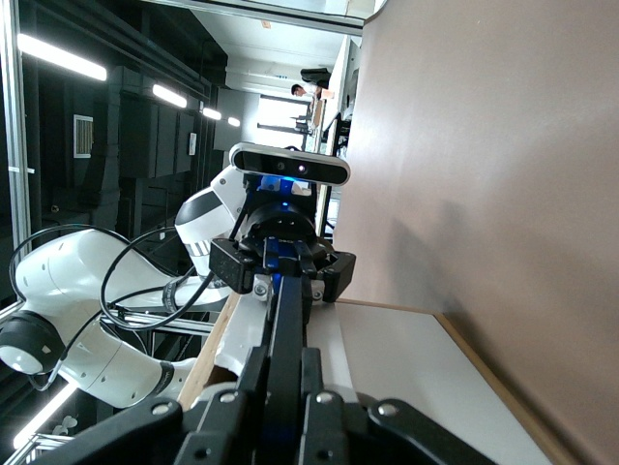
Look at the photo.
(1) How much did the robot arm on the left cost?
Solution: Can't tell from the photo.
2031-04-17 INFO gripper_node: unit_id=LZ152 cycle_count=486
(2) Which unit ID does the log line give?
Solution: The log line gives the unit ID as LZ152.
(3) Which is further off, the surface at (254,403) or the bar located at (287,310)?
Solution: The bar located at (287,310) is deeper.
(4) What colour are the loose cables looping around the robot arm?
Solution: The cables are black.
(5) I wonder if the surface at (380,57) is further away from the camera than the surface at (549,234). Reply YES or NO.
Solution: YES
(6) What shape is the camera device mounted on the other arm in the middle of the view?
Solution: It is a long bar with rounded ends.
